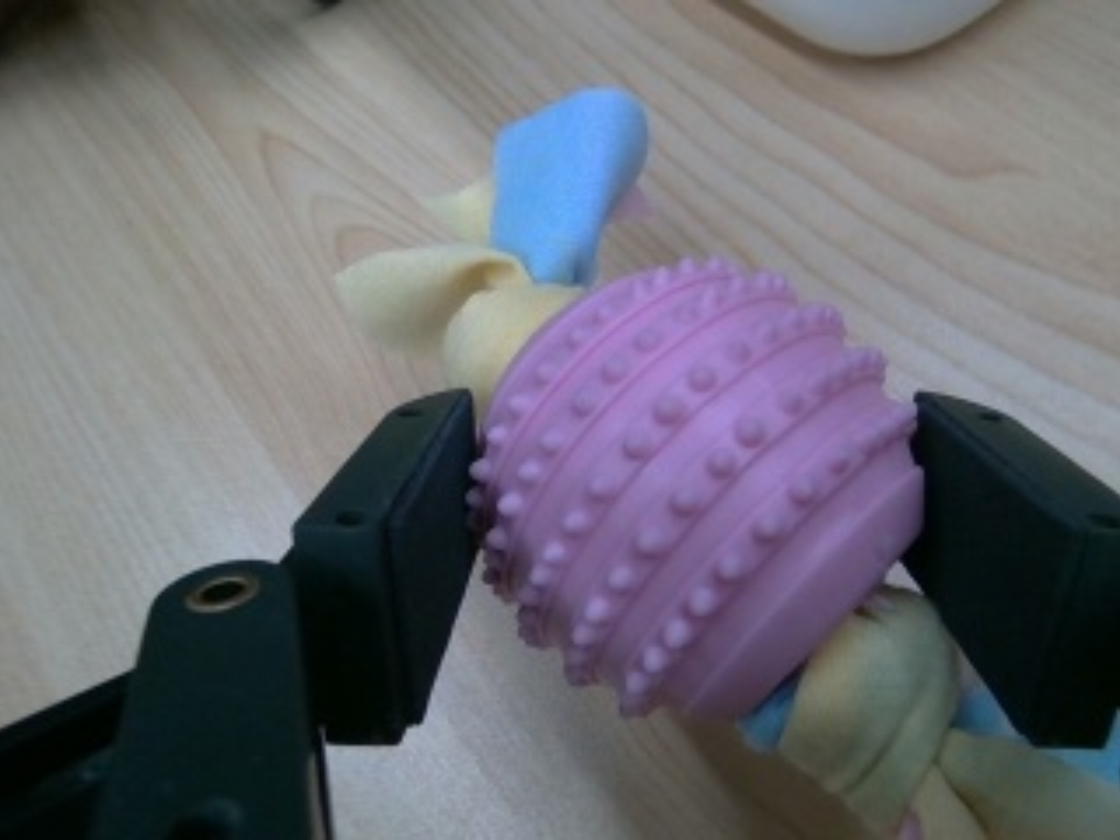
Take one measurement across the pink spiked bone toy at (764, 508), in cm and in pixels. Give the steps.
Actual size ≈ 5.2 cm
Edges: (526, 638), (911, 430)
Size in the image = √((911 − 526)² + (638 − 430)²) = 438 px
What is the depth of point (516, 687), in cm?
14.1
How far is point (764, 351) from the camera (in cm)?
8.5
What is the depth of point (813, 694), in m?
0.083
